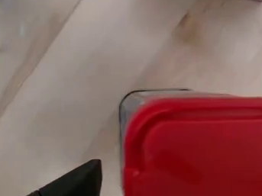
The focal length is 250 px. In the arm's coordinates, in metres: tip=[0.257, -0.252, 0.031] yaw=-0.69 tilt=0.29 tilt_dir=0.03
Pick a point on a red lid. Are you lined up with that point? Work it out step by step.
Red lid: pixel (208, 180)
Going straight down, the gripper lands at: (171, 172)
Error right in the image ~ -0.005 m (measured parallel to the ground, though from here the point appears right of the landing spot)
Error up in the image ~ 0.014 m (measured parallel to the ground, though from here the point appears below the landing spot)
Image right, in the arm's axes = (cos(yaw), sin(yaw)) = (cos(-0.69), sin(-0.69)) = (0.771, -0.637)
Image up, in the arm's axes = (-sin(yaw), cos(yaw)) = (0.637, 0.771)
Move = error right * image right + error up * image up = -0.005 * (0.771, -0.637) + 0.014 * (0.637, 0.771) = (0.005, 0.014) m
New position = tip + move = (0.257, -0.252) + (0.005, 0.014) = (0.262, -0.238) m
Length of the move = sqrt(0.005**2 + 0.014**2) = 0.015 m
Lined up (within 0.02 m)? 0.015 < 0.02, so yes
